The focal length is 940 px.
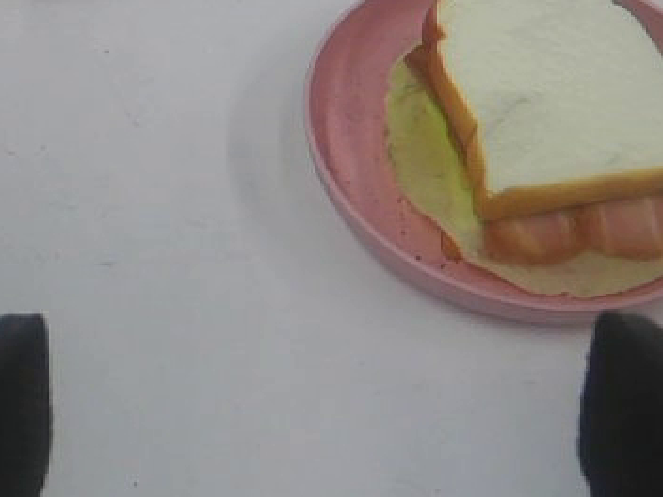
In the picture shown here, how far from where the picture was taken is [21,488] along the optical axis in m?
0.112

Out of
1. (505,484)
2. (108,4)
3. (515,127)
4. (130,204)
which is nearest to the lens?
(505,484)

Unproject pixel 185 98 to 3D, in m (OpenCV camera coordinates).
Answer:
(-0.074, -0.075, 0.469)

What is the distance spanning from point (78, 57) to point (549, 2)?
0.240m

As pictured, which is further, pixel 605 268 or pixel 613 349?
pixel 605 268

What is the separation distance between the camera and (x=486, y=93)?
409 millimetres

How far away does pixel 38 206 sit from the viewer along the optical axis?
430 millimetres

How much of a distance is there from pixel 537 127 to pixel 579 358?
0.097m

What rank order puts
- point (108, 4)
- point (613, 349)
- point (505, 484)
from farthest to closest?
1. point (108, 4)
2. point (505, 484)
3. point (613, 349)

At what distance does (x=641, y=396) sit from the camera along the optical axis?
4.20 inches

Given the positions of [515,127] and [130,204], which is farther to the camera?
[130,204]

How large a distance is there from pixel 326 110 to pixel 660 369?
35.7 centimetres

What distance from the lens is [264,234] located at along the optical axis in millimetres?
426

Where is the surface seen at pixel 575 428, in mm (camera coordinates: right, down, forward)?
(95, 69, 382)

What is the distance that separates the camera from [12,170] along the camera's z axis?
0.441 m

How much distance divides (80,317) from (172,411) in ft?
0.194

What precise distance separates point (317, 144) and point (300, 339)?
0.296ft

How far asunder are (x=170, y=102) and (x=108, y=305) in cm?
11.7

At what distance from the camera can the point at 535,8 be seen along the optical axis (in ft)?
1.448

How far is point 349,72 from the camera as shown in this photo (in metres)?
0.463

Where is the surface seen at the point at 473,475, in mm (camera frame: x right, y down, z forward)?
(54, 85, 370)

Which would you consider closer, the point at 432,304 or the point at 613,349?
the point at 613,349

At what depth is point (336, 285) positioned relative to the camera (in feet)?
1.355
